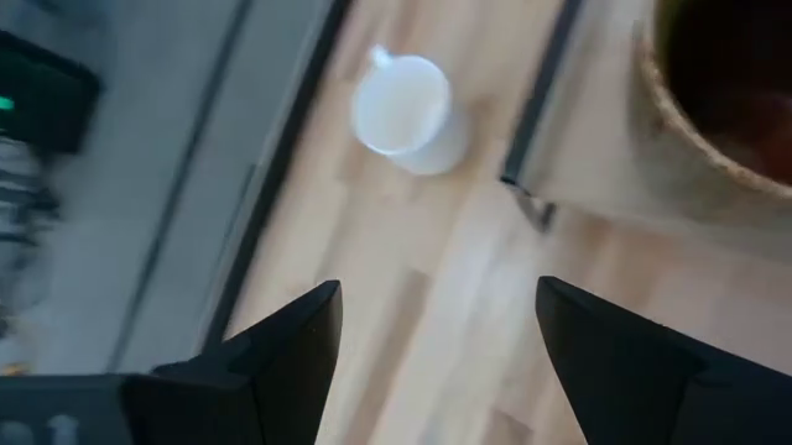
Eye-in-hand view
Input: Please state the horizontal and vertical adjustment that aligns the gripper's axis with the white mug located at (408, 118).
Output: 4 millimeters to the left / 26 millimeters up
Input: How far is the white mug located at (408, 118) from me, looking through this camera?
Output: 337 millimeters
